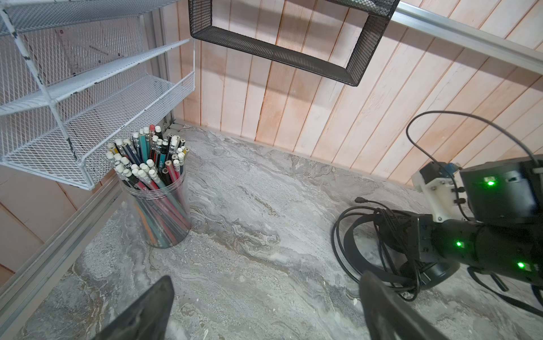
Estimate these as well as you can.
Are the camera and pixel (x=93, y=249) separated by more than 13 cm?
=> Yes
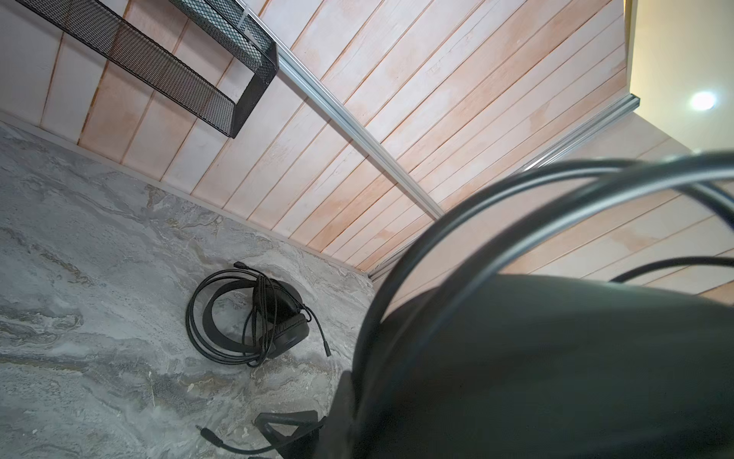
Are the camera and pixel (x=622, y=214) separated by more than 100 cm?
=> No
